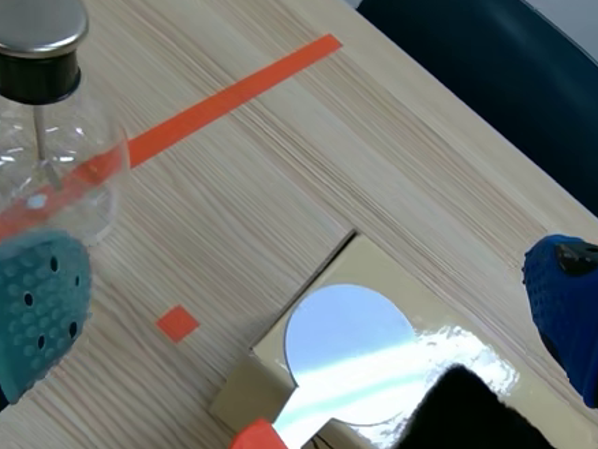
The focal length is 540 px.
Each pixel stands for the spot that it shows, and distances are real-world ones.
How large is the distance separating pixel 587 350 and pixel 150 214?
32.8cm

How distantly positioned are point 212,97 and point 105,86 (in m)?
0.079

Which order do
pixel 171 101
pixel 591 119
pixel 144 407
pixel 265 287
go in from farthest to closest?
pixel 591 119
pixel 171 101
pixel 265 287
pixel 144 407

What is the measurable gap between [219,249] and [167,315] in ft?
0.197

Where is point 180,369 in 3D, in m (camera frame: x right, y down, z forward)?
(-0.070, 0.087, 0.327)

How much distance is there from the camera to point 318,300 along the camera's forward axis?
261 mm

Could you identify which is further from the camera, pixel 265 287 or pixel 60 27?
pixel 265 287

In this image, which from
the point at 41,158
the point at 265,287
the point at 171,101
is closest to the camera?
the point at 41,158

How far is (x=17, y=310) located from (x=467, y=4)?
1.929 ft

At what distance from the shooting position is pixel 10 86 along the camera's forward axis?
249mm

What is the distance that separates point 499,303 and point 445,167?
0.139m

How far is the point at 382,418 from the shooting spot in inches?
9.33

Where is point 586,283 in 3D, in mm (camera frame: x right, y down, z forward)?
(49, 10, 86)

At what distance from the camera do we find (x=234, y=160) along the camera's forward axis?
0.421 metres

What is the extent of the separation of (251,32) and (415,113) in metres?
0.172

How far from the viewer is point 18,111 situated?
0.260 meters

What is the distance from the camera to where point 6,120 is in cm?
26.6

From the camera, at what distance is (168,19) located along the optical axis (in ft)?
1.575

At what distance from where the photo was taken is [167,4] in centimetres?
49.0

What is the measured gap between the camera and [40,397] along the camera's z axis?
298 mm

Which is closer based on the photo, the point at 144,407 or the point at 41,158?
the point at 41,158

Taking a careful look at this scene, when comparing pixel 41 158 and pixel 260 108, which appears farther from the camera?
pixel 260 108

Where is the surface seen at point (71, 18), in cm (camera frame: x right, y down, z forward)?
(-9.6, -8.7, 24.0)
